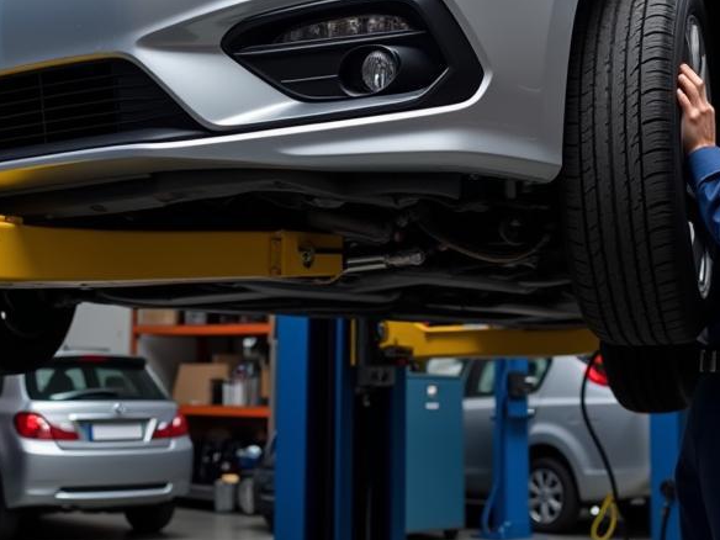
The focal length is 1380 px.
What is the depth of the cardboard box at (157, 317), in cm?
1202.3
